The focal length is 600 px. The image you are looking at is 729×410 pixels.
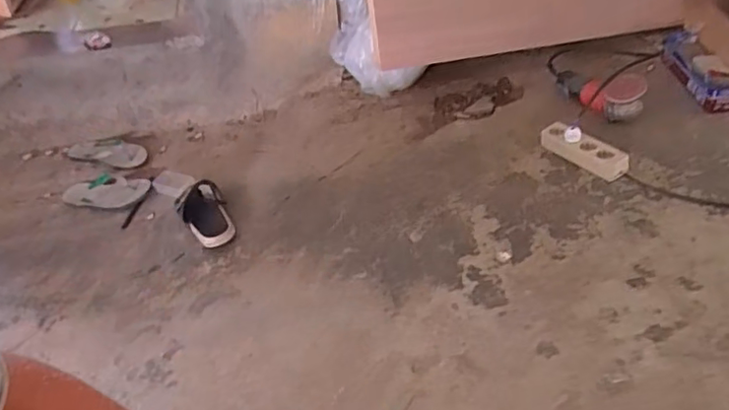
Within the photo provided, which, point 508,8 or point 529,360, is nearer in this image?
point 529,360

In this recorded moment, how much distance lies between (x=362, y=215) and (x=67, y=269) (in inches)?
29.05

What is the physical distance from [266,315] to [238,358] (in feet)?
0.358

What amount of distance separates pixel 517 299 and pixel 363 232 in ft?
1.258

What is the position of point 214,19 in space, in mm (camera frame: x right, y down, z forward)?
(-415, -513, 1644)

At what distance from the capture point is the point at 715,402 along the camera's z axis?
0.879m

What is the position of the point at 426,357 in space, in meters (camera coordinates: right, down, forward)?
(0.108, 0.267, 1.043)

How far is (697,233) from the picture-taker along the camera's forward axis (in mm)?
1120

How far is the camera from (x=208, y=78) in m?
1.698

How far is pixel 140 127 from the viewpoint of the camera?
1772mm

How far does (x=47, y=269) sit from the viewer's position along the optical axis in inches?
57.67

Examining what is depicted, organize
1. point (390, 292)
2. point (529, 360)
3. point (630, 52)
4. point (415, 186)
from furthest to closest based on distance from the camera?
point (630, 52), point (415, 186), point (390, 292), point (529, 360)

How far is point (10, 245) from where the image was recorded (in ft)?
5.022

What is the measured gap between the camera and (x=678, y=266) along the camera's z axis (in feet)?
3.507

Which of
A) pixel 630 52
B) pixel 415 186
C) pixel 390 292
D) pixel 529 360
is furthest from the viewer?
pixel 630 52

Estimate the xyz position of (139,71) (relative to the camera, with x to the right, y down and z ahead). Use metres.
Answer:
(-0.635, -0.376, 1.679)

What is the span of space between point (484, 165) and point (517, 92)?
34.0 centimetres

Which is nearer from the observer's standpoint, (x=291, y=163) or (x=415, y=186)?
(x=415, y=186)

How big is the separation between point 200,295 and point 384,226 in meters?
0.430

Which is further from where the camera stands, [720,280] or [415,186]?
[415,186]

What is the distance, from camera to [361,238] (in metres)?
1.313

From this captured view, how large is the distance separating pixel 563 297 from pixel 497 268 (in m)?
0.137

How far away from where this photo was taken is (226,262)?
1350 millimetres
